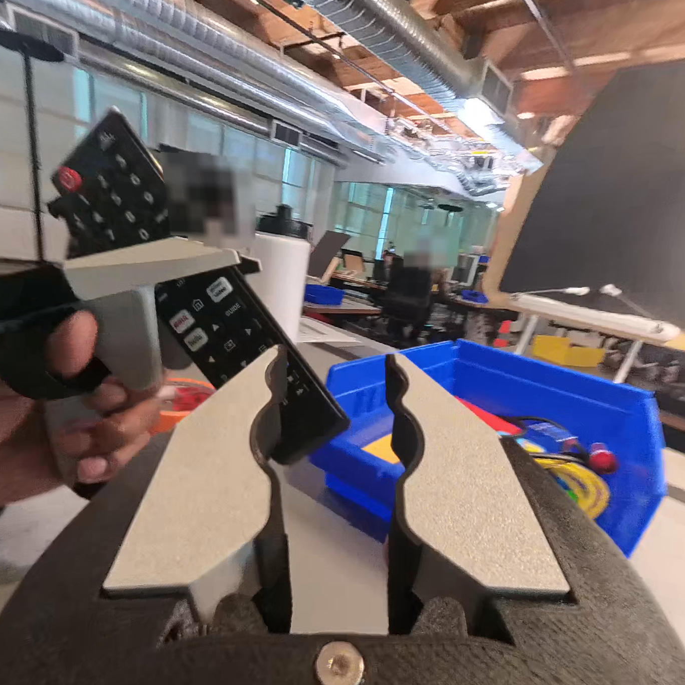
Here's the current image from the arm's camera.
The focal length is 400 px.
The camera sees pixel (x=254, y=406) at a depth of 10 centimetres.
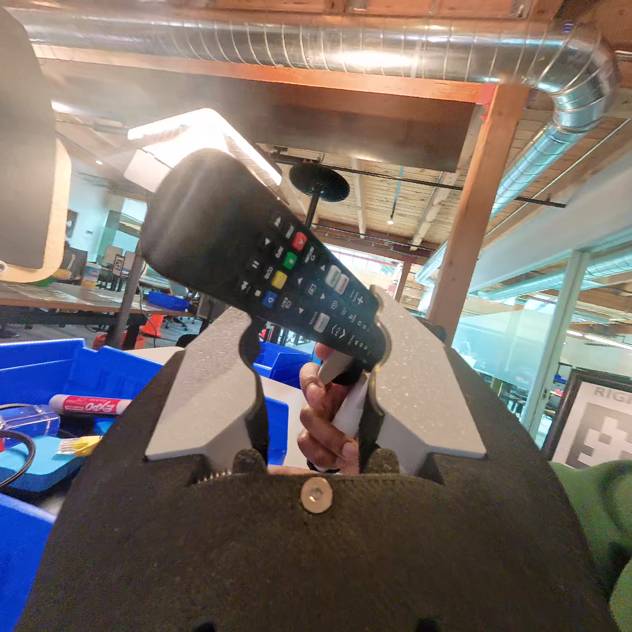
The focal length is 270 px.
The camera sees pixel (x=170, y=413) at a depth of 7 centimetres.
